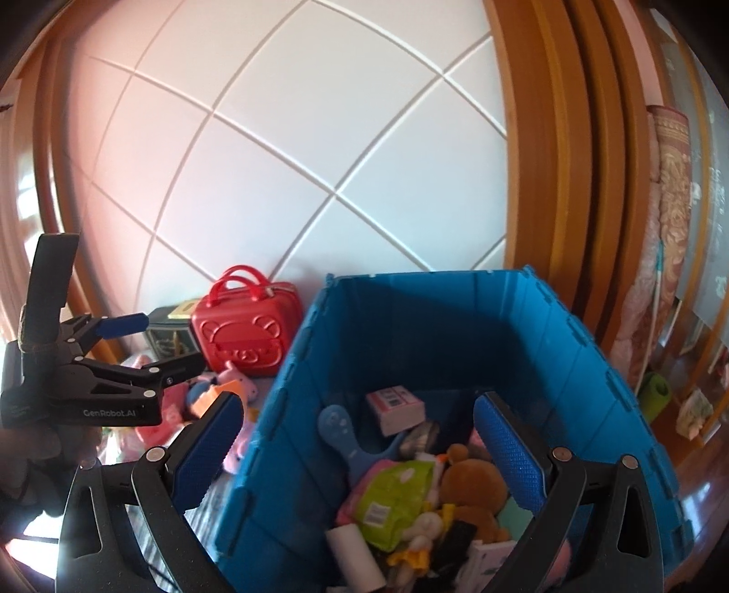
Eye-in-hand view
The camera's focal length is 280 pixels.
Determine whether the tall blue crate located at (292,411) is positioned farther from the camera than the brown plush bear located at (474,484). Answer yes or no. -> No.
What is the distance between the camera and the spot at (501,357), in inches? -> Roughly 22.2 in.
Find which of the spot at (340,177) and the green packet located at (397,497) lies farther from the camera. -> The spot at (340,177).
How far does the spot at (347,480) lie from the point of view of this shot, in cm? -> Roughly 39.5 cm.
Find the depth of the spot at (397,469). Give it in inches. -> Roughly 14.6 in.
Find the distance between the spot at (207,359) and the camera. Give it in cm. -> Roughly 70.4 cm.
